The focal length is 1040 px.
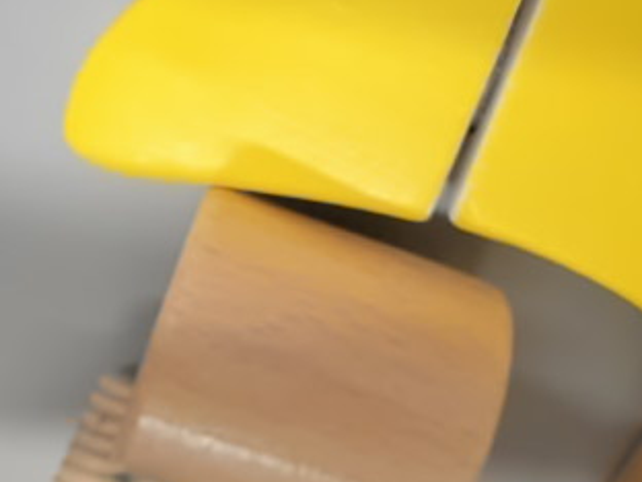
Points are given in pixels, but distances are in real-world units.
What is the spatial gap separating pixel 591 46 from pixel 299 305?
4.7cm

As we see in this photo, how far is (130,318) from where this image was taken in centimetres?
16.6

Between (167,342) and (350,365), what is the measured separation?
2.3 cm

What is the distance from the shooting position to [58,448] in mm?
171

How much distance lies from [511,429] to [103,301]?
70mm

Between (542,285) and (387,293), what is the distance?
4.1 cm

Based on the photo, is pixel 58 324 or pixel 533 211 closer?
pixel 533 211

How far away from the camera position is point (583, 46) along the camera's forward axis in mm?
124

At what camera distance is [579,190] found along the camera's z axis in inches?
5.20

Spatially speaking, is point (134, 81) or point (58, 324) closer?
point (134, 81)

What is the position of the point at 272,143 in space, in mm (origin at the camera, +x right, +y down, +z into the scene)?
(-6, -12, 134)

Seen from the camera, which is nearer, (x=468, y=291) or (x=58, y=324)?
(x=468, y=291)

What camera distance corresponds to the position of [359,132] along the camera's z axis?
13.2 centimetres

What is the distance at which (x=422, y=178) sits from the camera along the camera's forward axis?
0.439ft

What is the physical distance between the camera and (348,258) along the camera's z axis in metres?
0.136

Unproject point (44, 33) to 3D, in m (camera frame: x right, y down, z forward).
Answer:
(-0.040, -0.030, 0.155)

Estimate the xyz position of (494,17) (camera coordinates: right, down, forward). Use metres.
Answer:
(0.020, -0.026, 0.123)

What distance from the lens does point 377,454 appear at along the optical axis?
0.422ft

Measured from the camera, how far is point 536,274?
0.165 metres
